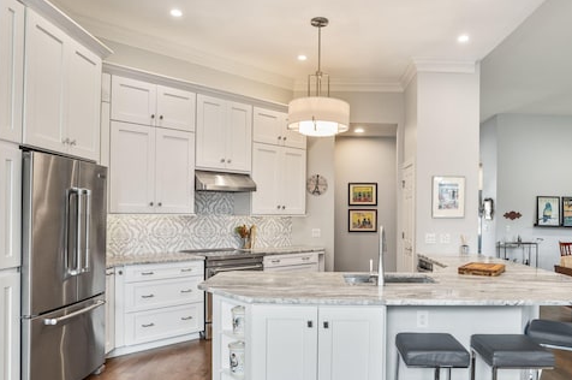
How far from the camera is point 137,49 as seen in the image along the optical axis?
189 inches

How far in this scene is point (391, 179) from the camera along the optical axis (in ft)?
24.4

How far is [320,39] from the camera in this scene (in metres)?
4.59

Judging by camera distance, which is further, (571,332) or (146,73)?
(146,73)

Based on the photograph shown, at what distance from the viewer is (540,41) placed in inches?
191

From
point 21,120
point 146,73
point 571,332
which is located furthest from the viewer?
point 146,73

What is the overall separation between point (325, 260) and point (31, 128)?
4.09 metres

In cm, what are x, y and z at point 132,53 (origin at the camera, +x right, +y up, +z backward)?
(-168, 151, -477)

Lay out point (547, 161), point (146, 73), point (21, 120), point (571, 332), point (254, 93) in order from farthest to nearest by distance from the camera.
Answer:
point (547, 161)
point (254, 93)
point (146, 73)
point (21, 120)
point (571, 332)

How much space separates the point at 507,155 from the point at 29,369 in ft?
29.6

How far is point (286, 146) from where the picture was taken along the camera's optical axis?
18.8ft

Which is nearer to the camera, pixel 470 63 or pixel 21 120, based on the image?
pixel 21 120

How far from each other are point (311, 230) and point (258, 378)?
12.1 ft

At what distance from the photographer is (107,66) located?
14.0 feet

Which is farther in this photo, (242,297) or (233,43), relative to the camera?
(233,43)

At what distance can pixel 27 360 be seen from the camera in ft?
9.57

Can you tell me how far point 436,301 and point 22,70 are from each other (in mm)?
3066

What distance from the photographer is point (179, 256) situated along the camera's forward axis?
14.9 feet

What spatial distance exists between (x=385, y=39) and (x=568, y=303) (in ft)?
10.6

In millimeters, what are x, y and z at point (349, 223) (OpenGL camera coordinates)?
(1162, -605, -7463)

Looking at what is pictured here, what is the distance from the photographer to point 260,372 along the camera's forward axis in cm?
252

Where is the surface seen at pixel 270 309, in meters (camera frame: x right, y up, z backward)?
(-0.09, -0.73, -2.53)

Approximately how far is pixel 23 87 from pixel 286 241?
389 cm
